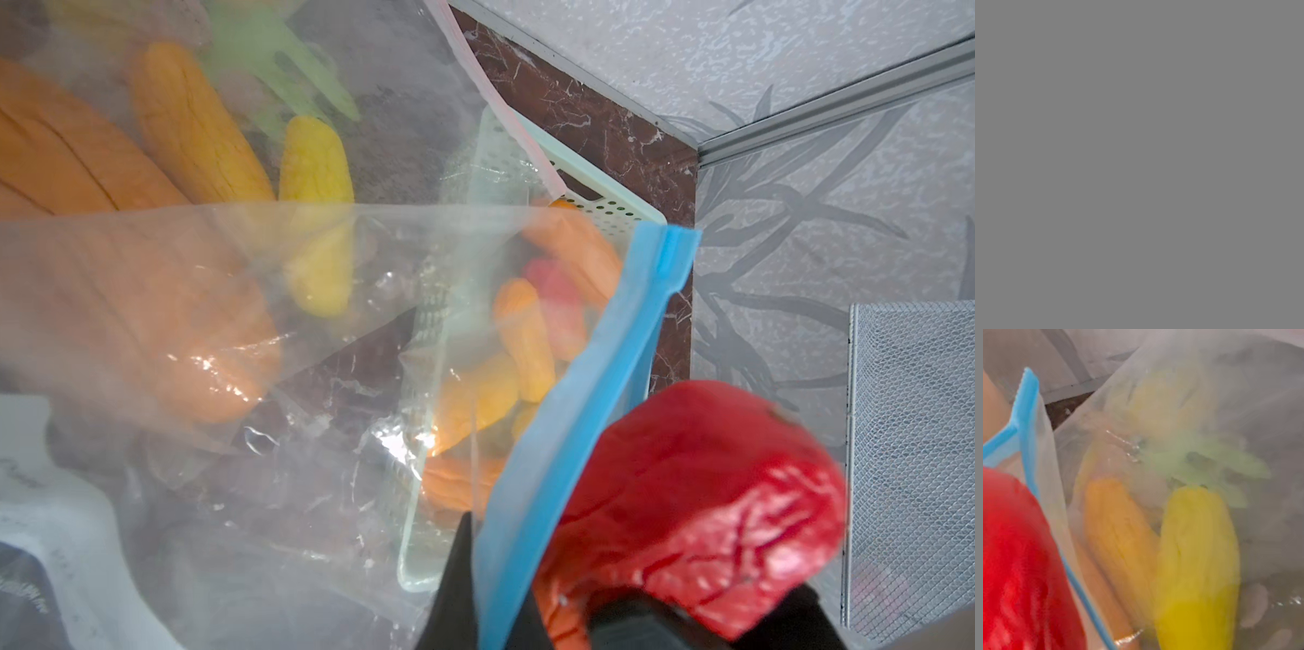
[INFO] nearer the camera, the point at (1112, 329) or the point at (1040, 632): point at (1040, 632)
[INFO] larger camera distance the point at (1046, 368) or the point at (1017, 487): point at (1046, 368)
[INFO] the point at (1055, 649) depth (from camera) (millimetres): 77
[INFO] measured distance the point at (1017, 487) to the point at (1046, 368) (millimetres): 502
[INFO] the point at (1038, 524) compared to the point at (1169, 514), nearer: point at (1038, 524)
[INFO] d(the point at (1169, 514), the point at (1038, 524)) (millimetres): 258
[INFO] distance between the point at (1055, 649) and the point at (1112, 329) (millimetres): 467
